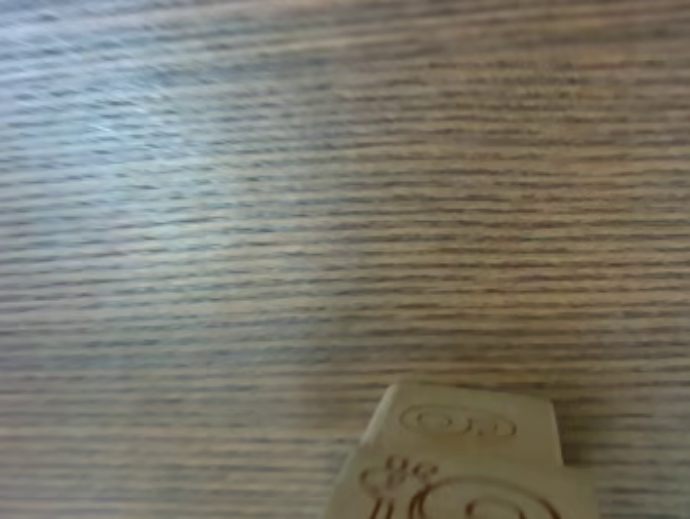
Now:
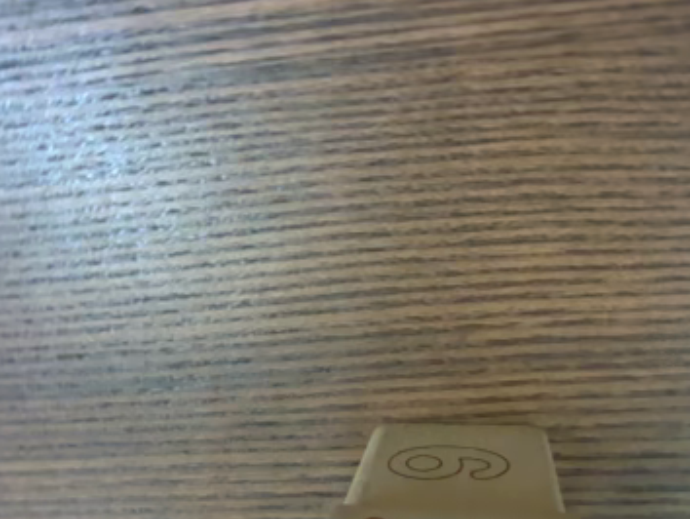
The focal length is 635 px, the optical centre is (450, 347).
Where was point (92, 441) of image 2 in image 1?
[20, 412]
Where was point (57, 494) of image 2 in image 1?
out of view
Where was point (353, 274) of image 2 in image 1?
[247, 266]
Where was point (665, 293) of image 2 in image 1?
[531, 293]
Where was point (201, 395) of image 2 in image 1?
[115, 372]
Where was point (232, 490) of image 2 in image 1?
[145, 461]
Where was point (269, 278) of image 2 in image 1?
[172, 267]
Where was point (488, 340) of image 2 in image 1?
[369, 331]
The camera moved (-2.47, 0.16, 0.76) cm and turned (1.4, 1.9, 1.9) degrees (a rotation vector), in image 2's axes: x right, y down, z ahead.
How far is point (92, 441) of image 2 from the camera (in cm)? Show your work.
In image 1: (20, 412)
Lens distortion: small
Without the rotation = (20, 412) rotated by (-1.4, -1.9, -1.9) degrees = (-10, 444)
Disparity in x = -10 - 92 = -102 px
Pixels from centre = -10 - 450 = -460 px
Depth = (focal length * move right - pixels from centre * move ahead) / disparity = (635 * (-2.47) - (-460) * 0.76) / (-102) = (-1568.45 - (-349.6)) / (-102) = -1218.85 / (-102) = 11.9 cm
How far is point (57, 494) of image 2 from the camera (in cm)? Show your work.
In image 1: out of view, so can't triangulate
Depth ≈ 11.9 cm
